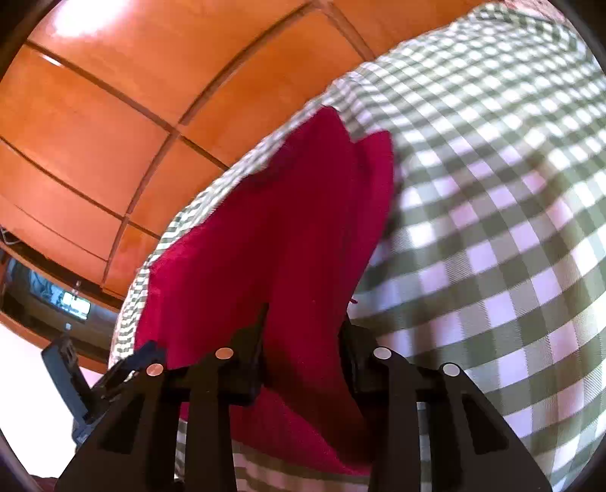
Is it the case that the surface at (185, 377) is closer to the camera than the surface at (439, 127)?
yes
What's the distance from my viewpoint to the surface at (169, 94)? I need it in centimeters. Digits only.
33.8
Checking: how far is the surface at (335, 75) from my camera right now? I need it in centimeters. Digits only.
33.6
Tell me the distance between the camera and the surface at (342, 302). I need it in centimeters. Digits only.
11.1
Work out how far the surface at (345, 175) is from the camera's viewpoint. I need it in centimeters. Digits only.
14.9
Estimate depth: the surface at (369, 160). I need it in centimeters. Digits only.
15.7
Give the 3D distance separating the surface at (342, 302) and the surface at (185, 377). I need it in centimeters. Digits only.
7.8
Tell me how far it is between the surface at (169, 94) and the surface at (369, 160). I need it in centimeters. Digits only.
44.7
